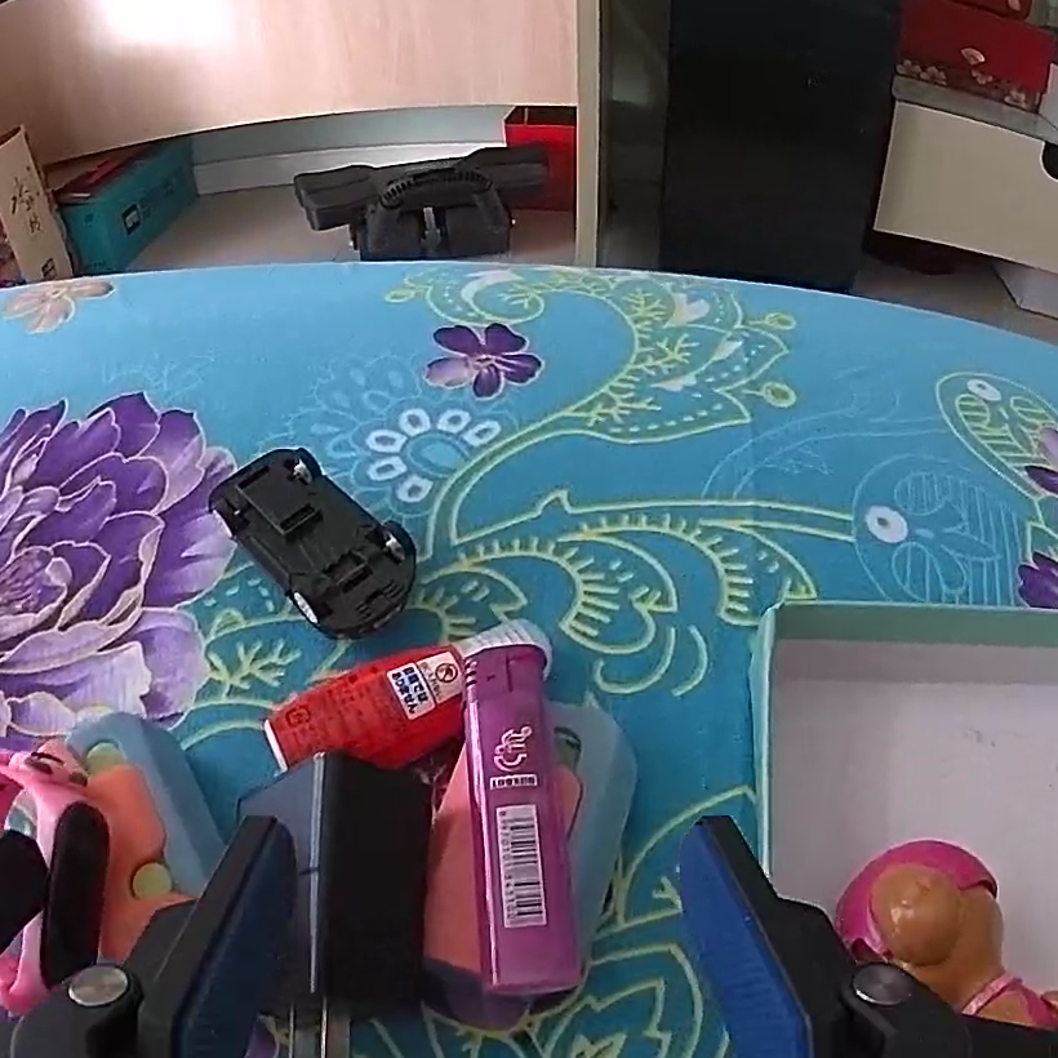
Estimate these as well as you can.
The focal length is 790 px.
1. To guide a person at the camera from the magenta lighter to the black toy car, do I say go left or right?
left
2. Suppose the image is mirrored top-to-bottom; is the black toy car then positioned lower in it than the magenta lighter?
yes
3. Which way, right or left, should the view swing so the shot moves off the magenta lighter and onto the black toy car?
left
